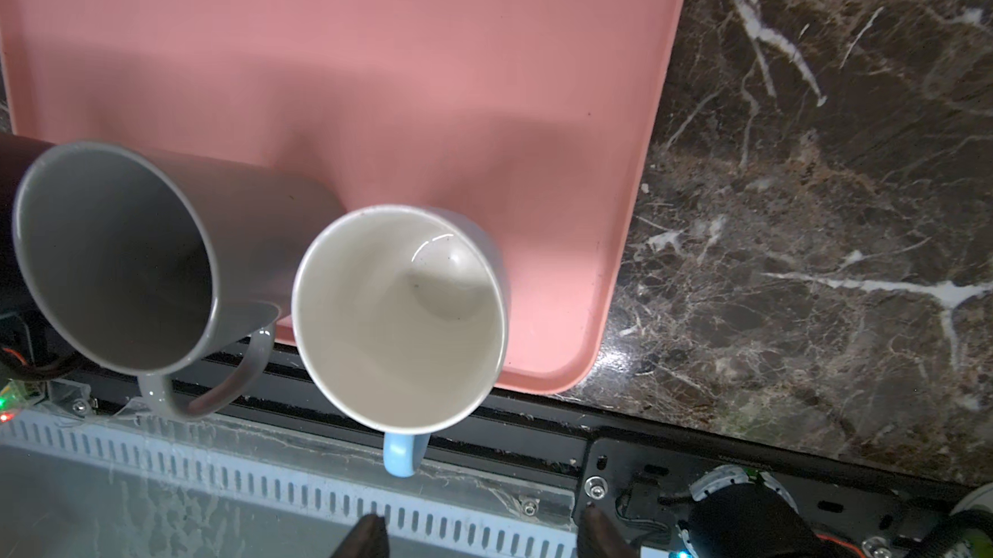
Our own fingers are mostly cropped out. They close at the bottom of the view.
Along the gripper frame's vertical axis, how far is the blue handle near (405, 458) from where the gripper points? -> down by 1.5 inches
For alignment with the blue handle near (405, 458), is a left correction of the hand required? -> yes
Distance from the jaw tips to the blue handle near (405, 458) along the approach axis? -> ~2.4 inches
